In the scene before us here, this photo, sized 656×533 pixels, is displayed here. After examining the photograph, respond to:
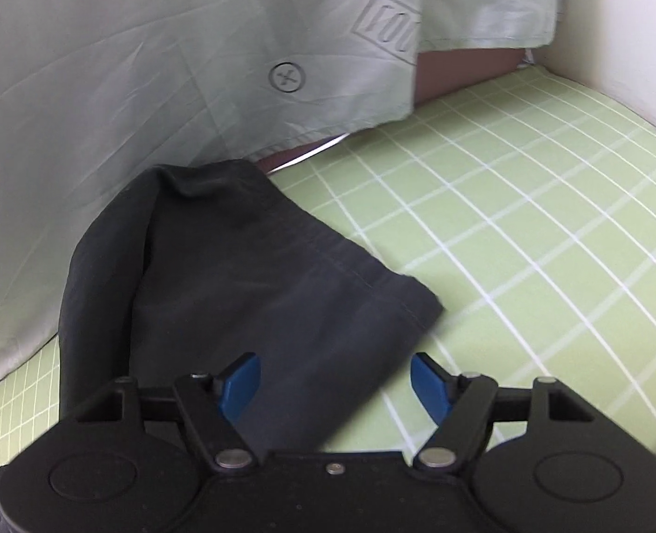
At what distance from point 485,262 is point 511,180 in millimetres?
102

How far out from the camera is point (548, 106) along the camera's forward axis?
1.105 ft

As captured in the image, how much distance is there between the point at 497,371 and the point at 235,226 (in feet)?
0.78

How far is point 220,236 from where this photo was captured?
0.29 m

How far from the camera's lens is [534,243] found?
9.33 inches

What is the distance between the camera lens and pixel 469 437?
60mm

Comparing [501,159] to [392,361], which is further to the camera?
[501,159]

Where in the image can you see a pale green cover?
[144, 65]

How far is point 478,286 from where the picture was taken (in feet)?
0.76

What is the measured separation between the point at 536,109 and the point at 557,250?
22.9cm

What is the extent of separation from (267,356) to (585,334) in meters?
0.22

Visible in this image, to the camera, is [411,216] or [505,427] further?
[411,216]

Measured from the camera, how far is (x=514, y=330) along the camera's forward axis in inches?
7.99

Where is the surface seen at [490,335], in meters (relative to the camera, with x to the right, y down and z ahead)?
(0.107, 0.045, 0.206)

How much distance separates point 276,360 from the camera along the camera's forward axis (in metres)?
0.23

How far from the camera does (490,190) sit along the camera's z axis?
28.2 cm

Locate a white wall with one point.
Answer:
(633, 43)

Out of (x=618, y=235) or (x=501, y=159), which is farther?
(x=501, y=159)

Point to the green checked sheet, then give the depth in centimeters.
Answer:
(540, 238), 23.8 centimeters

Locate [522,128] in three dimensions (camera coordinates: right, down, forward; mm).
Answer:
(219, -157, 323)
